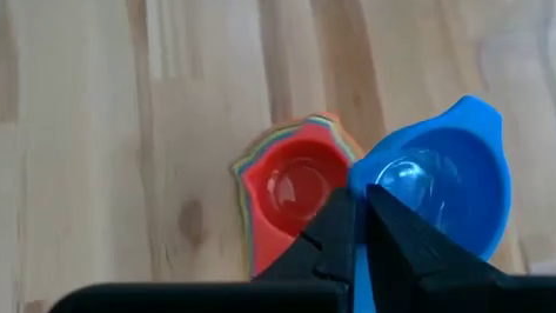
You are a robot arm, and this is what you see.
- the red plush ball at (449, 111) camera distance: not found
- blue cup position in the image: (440, 191)
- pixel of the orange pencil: no orange pencil in this image
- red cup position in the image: (296, 186)
